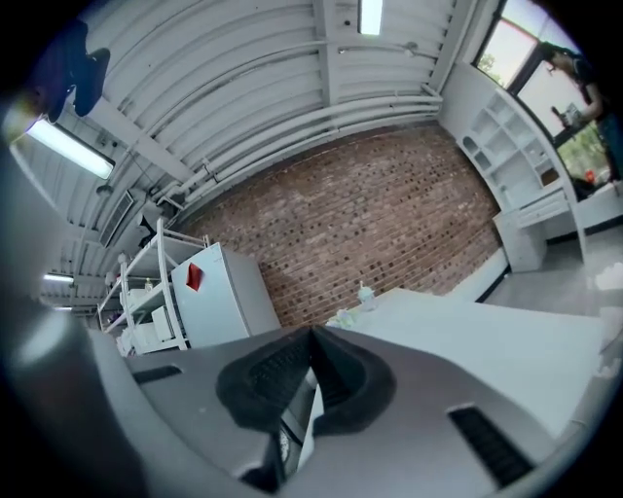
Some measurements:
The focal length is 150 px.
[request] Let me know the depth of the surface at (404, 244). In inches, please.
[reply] 51.6 in
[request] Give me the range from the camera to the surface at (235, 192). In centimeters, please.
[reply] 164.4 cm
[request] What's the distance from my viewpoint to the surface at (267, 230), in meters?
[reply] 1.499 m
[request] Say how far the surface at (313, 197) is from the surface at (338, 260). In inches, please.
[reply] 27.6 in
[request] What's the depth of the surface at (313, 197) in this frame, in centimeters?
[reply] 149.8 cm
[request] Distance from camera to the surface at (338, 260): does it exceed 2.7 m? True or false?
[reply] false
